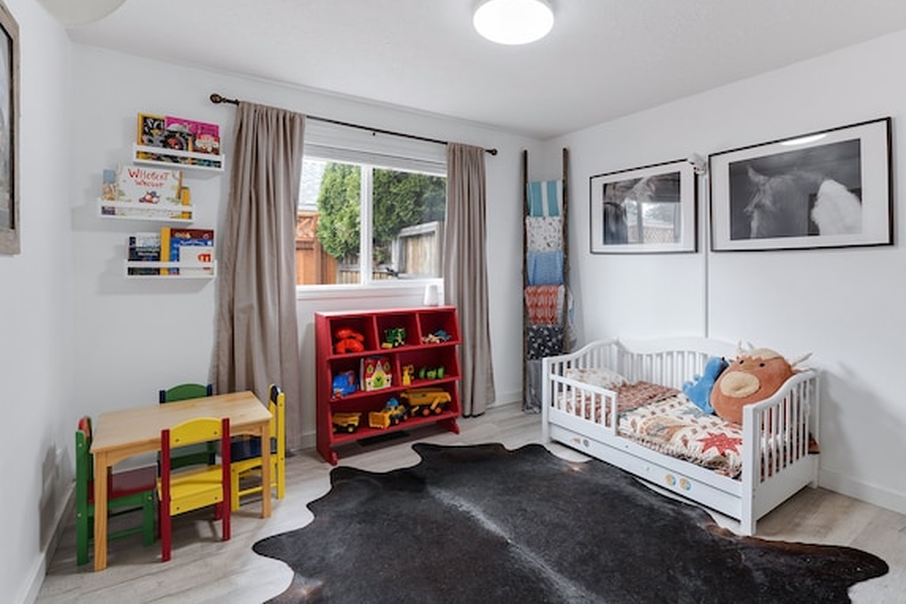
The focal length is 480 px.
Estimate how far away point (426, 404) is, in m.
3.684
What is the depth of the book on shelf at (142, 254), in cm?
274.4
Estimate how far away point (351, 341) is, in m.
3.342
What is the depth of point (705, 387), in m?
3.135
